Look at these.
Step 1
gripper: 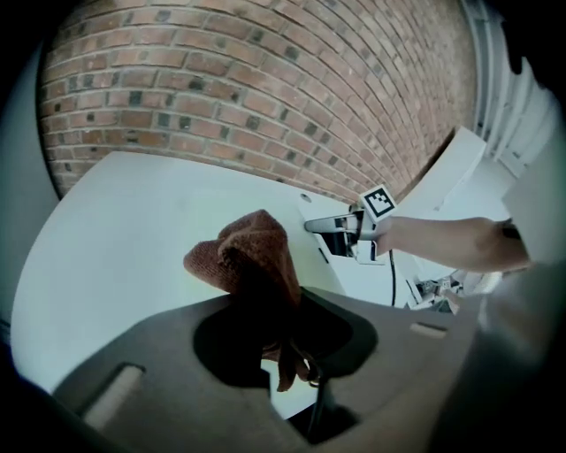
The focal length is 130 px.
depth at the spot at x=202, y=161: 15 inches
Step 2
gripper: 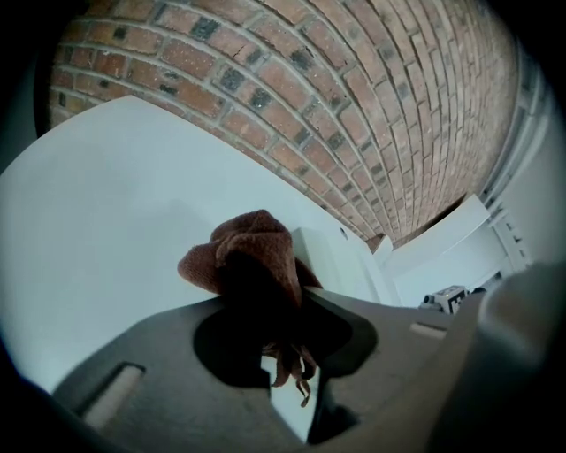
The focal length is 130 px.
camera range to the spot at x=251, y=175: 10 inches
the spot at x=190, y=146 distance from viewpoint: 7 inches
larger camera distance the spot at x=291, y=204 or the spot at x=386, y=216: the spot at x=386, y=216
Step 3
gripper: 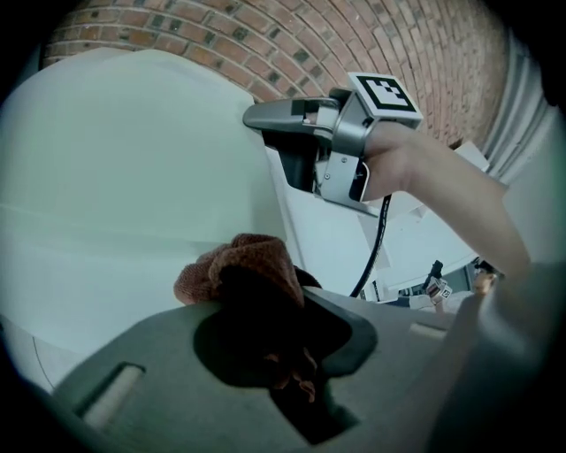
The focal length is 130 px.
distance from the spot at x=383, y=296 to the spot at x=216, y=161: 55 inches
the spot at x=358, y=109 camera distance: 3 inches
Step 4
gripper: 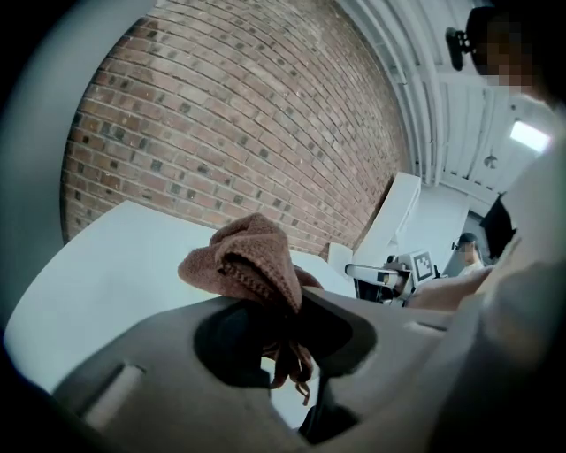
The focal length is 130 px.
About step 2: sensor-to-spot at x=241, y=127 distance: 9 inches
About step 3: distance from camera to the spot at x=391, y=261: 36 inches
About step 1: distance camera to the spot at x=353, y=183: 28 inches
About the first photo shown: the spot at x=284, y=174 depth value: 21 inches
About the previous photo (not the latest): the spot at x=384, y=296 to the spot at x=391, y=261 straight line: 13 inches
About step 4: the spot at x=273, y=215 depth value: 28 inches
